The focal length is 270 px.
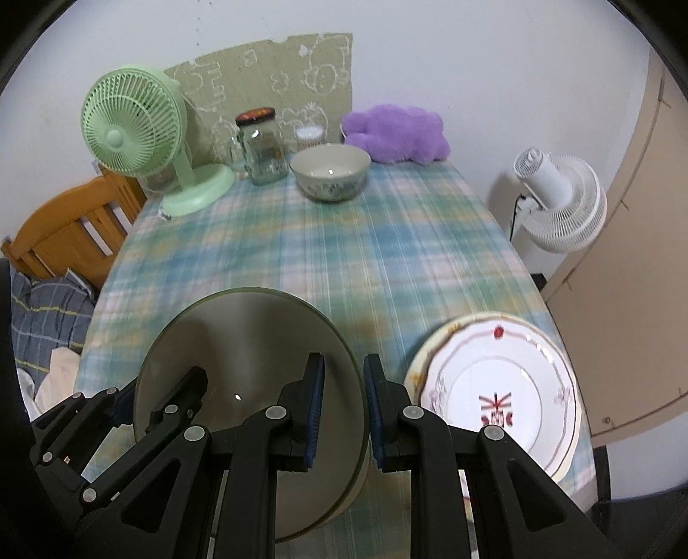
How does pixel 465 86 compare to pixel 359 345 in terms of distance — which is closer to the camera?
pixel 359 345

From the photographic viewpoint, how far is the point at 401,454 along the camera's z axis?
6.4cm

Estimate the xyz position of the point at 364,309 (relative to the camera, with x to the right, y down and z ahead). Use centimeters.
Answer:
(2.6, 1.8, 30.1)

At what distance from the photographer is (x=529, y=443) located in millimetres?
177

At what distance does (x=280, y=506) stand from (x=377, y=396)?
87 millimetres

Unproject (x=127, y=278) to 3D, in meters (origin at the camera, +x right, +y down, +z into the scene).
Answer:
(-0.362, -0.027, 0.340)

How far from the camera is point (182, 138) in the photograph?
30.3cm

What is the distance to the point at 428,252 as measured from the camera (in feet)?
1.147

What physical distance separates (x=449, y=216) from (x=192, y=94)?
1.855 ft

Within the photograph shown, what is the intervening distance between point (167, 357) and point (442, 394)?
20.5 cm

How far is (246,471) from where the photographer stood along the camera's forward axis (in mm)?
52

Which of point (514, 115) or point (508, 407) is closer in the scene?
point (508, 407)

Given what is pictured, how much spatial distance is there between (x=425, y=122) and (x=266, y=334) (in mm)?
516

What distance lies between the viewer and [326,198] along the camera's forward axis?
1.262 ft

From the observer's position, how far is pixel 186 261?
0.354 meters

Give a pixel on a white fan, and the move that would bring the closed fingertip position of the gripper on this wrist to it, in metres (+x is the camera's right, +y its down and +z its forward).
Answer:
(559, 201), offset (0.532, -0.263, 0.326)

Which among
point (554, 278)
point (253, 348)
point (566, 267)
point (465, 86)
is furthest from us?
point (554, 278)

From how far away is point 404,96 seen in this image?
44.4cm
